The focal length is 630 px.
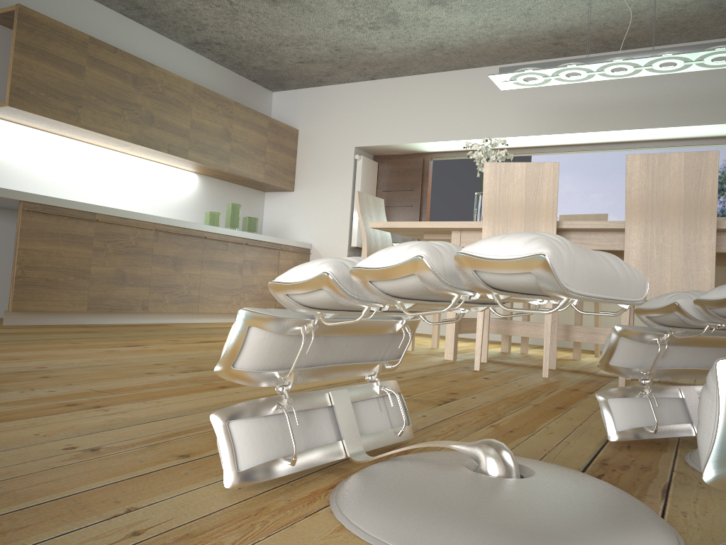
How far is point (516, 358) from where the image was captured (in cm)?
389

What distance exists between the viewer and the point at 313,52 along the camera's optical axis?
222 inches

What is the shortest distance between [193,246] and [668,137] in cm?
398

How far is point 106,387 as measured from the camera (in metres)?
1.91

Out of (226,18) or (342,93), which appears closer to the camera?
(226,18)

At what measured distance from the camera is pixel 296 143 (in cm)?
661

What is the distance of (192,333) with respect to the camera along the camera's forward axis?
4.05 metres

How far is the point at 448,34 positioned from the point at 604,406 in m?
4.08

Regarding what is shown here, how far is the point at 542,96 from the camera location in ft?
17.8

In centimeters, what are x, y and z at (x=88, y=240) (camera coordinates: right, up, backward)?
(-181, 9, -415)

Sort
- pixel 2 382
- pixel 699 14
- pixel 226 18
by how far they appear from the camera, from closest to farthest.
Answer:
pixel 2 382
pixel 699 14
pixel 226 18

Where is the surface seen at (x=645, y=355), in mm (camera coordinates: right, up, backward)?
(718, -259, -1596)

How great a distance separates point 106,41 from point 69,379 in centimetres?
378

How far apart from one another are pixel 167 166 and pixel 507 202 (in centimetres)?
353

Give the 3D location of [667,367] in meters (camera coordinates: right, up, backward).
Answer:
(0.80, -0.30, -1.65)

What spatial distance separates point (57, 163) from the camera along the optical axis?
4.63 metres

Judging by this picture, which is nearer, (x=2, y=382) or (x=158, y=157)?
(x=2, y=382)

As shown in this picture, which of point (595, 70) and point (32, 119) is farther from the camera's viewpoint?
point (32, 119)

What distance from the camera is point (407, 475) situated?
1.00 m

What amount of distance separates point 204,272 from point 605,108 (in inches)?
139

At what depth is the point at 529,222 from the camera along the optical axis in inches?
121

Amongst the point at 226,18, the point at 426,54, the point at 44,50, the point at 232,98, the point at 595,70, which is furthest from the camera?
the point at 232,98

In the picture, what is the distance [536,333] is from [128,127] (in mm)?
3284
